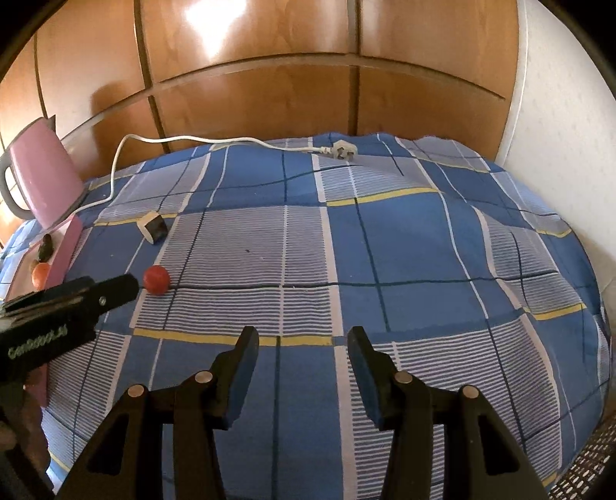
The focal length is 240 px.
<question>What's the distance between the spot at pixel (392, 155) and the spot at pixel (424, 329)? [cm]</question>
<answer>Looks like 29.9 cm.</answer>
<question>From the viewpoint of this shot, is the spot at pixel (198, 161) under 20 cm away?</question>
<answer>No.</answer>
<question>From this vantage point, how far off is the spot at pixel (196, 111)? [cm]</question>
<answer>Depth: 34.8 cm.</answer>
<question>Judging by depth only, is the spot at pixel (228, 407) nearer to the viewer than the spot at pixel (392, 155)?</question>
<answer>Yes.</answer>
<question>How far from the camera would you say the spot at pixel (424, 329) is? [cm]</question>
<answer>I'd say 15.6 cm.</answer>
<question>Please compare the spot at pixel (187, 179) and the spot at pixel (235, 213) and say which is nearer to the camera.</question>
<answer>The spot at pixel (235, 213), by the look of it.</answer>
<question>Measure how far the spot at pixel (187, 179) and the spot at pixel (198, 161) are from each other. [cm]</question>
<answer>That's roughly 4.9 cm.</answer>
